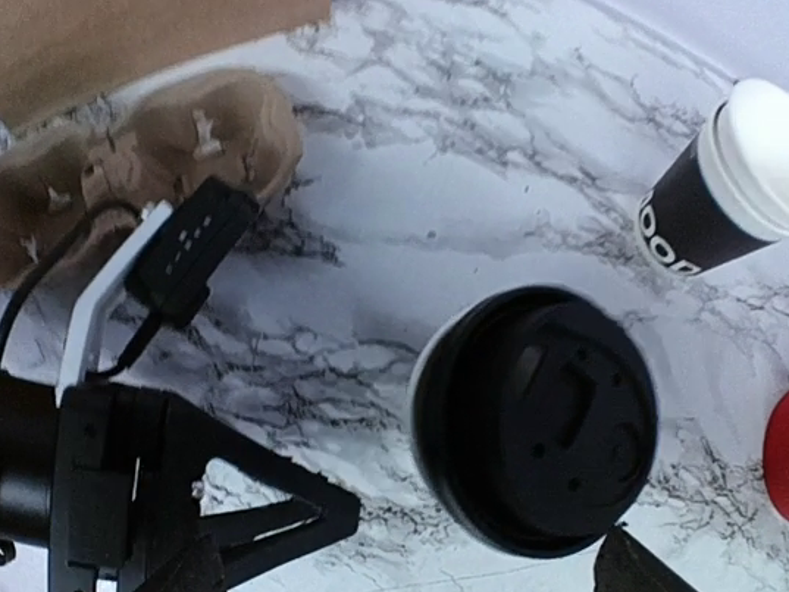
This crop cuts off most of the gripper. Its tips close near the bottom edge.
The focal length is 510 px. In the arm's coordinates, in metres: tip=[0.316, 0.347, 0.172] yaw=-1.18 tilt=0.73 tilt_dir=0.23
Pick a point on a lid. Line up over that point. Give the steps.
Lid: at (537, 401)
Where the gripper would land: (362, 493)
Offset right in the picture ≈ 0.042 m
Offset up in the picture ≈ 0.037 m
Picture right, in the arm's axes = (cos(yaw), sin(yaw)) = (cos(-1.18), sin(-1.18)) = (0.381, -0.925)
Picture up, in the arm's axes = (-sin(yaw), cos(yaw)) = (0.925, 0.381)
Move = offset right · picture right + offset up · picture up = 0.042 · (0.381, -0.925) + 0.037 · (0.925, 0.381) = (0.050, -0.025) m
Goal = tip + move = (0.316, 0.347) + (0.050, -0.025) = (0.366, 0.322) m
Length of the move = √(0.050² + (-0.025)²) = 0.056 m
Already lined up (within 0.02 m)? 0.056 ≥ 0.02, so no
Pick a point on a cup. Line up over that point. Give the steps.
Cup: at (755, 182)
Where the gripper would land: (362, 493)
Offset right in the picture ≈ 0.171 m
Offset up in the picture ≈ 0.132 m
Picture right, in the arm's axes = (cos(yaw), sin(yaw)) = (cos(-1.18), sin(-1.18)) = (0.381, -0.925)
Picture up, in the arm's axes = (-sin(yaw), cos(yaw)) = (0.925, 0.381)
Move = offset right · picture right + offset up · picture up = 0.171 · (0.381, -0.925) + 0.132 · (0.925, 0.381) = (0.187, -0.108) m
Goal = tip + move = (0.316, 0.347) + (0.187, -0.108) = (0.503, 0.239) m
Length of the move = √(0.187² + (-0.108)²) = 0.216 m
Already lined up (within 0.02 m)? 0.216 ≥ 0.02, so no
